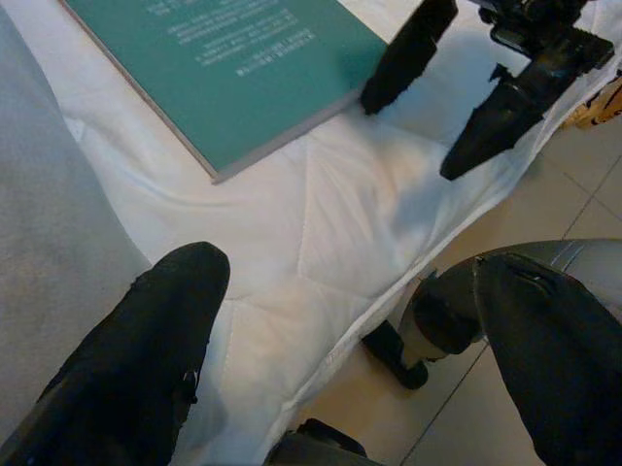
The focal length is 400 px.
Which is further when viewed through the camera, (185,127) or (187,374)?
(185,127)

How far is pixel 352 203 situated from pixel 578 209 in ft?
3.300

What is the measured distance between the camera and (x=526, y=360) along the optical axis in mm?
78

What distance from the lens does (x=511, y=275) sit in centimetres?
8.8

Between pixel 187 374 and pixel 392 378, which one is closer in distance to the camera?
pixel 187 374

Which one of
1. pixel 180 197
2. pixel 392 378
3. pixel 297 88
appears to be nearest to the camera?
pixel 180 197

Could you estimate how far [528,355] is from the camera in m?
0.078

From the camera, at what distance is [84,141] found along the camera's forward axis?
0.713ft

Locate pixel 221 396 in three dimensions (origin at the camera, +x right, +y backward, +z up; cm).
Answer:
(-4.5, -19.4, -8.0)

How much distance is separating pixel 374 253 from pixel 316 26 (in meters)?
0.164

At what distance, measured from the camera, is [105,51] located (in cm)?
24.0

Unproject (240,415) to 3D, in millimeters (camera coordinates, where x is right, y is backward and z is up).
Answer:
(-37, -200, -92)

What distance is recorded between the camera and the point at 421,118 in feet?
0.922

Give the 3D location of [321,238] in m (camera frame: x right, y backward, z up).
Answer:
(0.004, -0.236, -0.004)

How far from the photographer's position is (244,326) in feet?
0.677

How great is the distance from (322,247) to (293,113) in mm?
86

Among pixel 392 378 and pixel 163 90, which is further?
pixel 392 378

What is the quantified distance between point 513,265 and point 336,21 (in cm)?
25.4

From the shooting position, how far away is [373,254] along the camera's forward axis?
0.838 feet

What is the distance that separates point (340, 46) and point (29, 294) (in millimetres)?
249

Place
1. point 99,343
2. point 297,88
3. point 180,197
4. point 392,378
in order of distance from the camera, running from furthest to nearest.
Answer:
point 392,378 > point 297,88 > point 180,197 > point 99,343

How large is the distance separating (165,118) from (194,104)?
0.020 metres

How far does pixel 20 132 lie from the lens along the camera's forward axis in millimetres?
106
